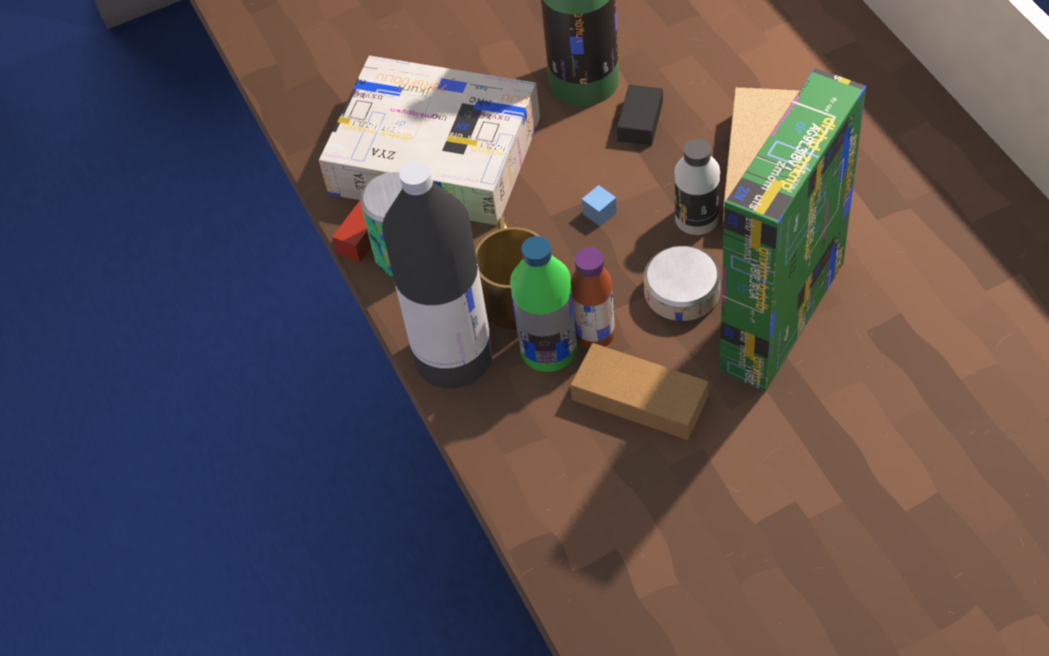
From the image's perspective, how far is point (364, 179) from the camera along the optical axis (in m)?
1.91

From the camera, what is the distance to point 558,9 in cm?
187.9

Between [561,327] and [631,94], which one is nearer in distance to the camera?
[561,327]

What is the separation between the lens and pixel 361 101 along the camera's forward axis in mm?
1952

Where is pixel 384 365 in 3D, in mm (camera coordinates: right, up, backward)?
(-254, -68, -2939)

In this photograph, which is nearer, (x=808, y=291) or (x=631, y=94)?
(x=808, y=291)

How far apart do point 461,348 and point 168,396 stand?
135.2 cm

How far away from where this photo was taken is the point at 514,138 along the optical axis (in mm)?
1898

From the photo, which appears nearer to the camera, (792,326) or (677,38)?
(792,326)

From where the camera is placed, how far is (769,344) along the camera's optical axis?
5.477 feet

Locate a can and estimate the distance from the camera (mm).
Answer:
(682,283), 1791 mm

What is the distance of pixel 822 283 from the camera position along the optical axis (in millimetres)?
1776

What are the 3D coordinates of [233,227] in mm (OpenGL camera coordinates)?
(-567, 196, -3157)

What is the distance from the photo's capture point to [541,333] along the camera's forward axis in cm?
172.0

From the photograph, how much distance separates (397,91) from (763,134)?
441mm

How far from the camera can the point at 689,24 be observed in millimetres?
2070

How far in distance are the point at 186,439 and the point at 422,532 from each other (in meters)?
0.48

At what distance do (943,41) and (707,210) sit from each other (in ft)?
1.21
